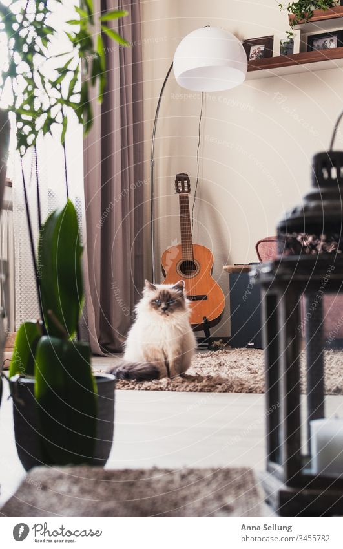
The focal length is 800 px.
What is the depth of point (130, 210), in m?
5.362
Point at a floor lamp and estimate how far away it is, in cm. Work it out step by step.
Position in the image: (200, 74)
Edge pixels: (152, 278), (221, 30)
Apparent span = √((221 - 152)² + (278 - 30)²) = 257 px
Actual span ≈ 144.9 cm
Distance = focal length · actual span / apparent span = 800 · 144.9 / 257 = 451.1 cm
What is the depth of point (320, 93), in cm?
541.0
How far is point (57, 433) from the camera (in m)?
2.488
